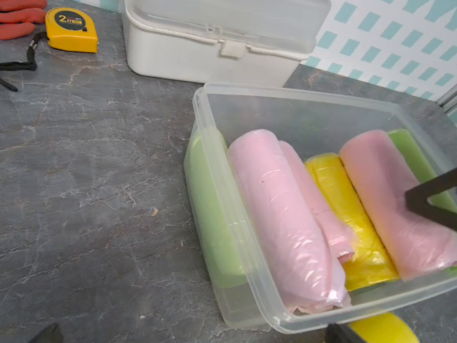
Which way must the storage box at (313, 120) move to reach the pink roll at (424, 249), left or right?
right
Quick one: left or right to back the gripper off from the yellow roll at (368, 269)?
left
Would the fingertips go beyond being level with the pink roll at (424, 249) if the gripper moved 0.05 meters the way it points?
no
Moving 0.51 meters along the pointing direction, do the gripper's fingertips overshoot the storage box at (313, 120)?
yes
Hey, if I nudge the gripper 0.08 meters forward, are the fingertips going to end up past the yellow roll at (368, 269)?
no
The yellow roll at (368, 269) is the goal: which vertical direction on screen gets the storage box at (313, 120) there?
down
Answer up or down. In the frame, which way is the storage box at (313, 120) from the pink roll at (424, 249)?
up
